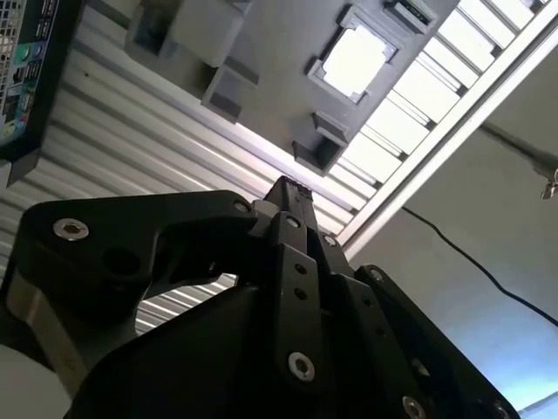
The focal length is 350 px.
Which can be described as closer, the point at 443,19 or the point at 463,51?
the point at 443,19

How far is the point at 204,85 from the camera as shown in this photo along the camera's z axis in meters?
0.31

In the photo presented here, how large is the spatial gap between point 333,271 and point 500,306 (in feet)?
6.17

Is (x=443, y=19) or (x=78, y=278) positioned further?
(x=443, y=19)

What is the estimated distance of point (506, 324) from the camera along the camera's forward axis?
1.69 meters

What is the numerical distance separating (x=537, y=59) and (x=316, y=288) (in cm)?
35.0

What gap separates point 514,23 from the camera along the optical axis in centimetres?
29.3

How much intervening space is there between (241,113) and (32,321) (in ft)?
0.91

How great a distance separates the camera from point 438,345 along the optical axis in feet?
0.30

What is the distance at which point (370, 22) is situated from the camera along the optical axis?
10.89 inches

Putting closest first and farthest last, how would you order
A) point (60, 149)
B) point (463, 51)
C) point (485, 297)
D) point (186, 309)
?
1. point (463, 51)
2. point (60, 149)
3. point (186, 309)
4. point (485, 297)

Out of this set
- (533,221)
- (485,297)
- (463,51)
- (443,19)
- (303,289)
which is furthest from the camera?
(485,297)

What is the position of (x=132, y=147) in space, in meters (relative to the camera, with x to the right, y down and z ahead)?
(-0.146, -0.062, 0.346)

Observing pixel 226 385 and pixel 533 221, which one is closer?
pixel 226 385

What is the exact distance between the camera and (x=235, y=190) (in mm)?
374

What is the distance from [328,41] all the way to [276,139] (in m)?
0.10

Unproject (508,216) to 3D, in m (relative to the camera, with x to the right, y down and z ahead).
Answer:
(0.852, 0.029, 1.264)

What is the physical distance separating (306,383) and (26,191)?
1.369ft

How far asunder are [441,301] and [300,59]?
1.59 metres

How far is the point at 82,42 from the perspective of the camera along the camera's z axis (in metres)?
0.29

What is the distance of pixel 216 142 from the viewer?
34.5 cm

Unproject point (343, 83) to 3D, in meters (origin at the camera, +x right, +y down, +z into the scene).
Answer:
(0.057, -0.108, 0.297)

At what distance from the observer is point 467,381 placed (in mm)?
82
